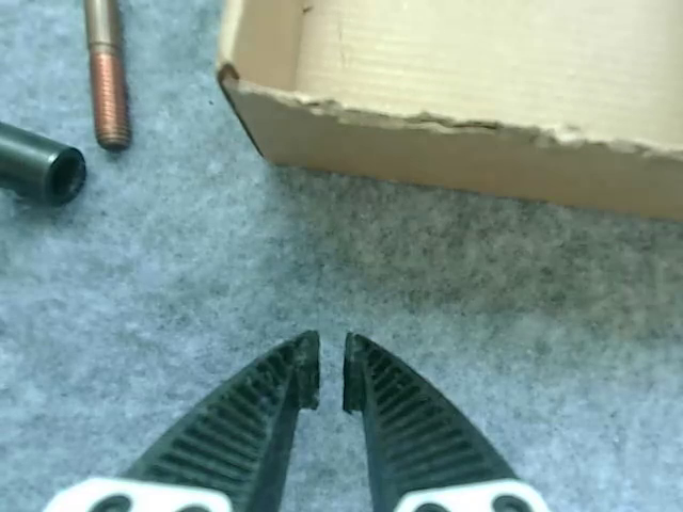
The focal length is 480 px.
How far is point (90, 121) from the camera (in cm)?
14.9
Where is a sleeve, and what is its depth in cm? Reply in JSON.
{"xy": [37, 162], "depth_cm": 13.2}
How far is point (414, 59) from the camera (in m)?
0.152
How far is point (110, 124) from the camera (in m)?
0.143
